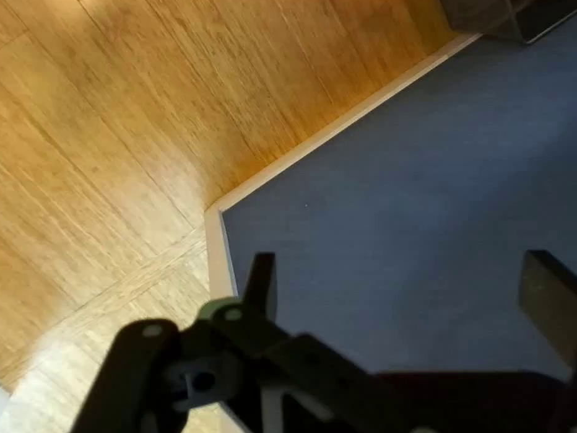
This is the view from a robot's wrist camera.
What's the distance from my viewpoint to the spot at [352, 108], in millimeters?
1333 mm

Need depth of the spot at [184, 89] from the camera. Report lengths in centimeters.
123.4 cm

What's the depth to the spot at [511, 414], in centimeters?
8.2 cm

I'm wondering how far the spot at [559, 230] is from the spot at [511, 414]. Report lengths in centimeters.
53.5 cm

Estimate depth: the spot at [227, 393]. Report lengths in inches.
4.6 in

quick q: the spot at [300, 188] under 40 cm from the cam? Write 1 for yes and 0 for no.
0

